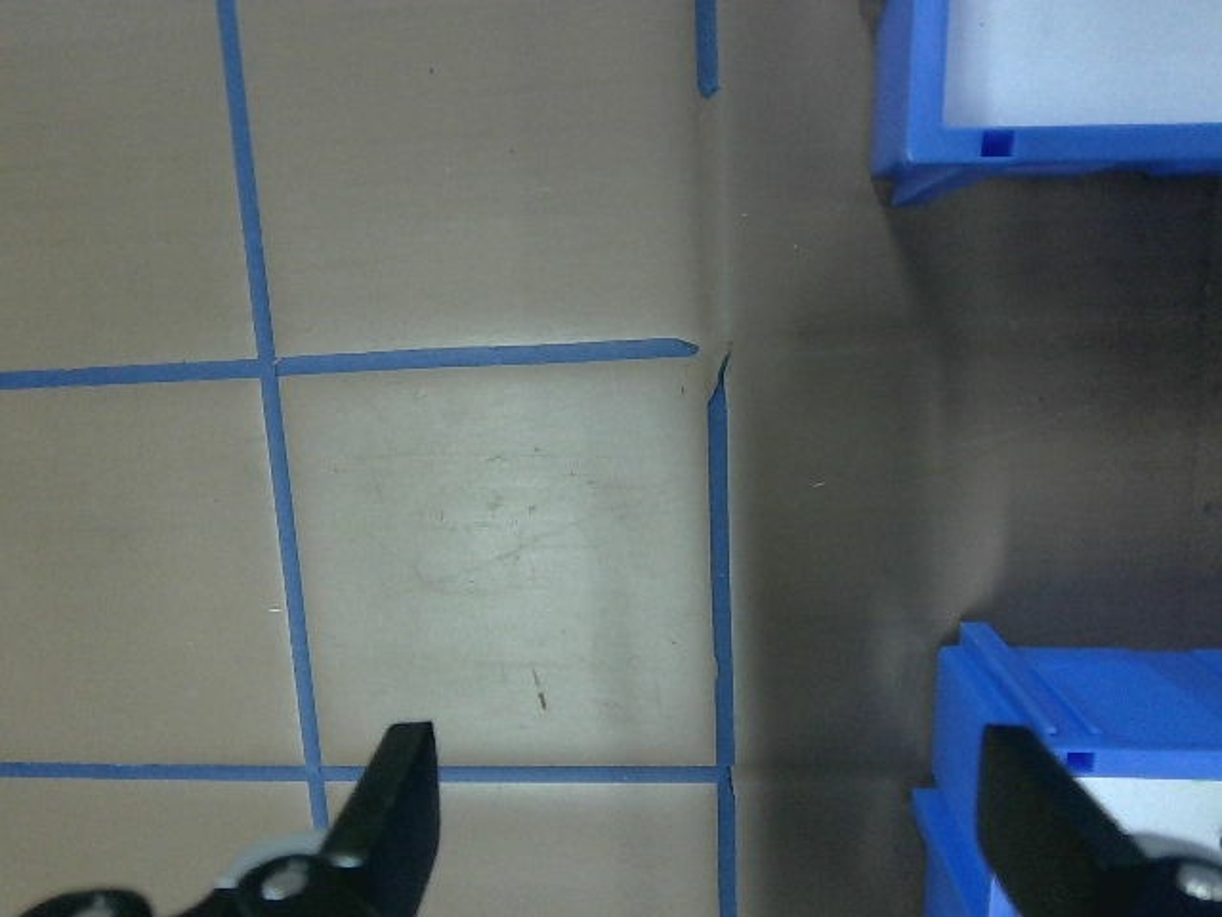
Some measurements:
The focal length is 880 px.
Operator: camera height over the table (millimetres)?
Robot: 456
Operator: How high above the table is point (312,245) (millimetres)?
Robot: 0
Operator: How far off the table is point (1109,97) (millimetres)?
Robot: 23
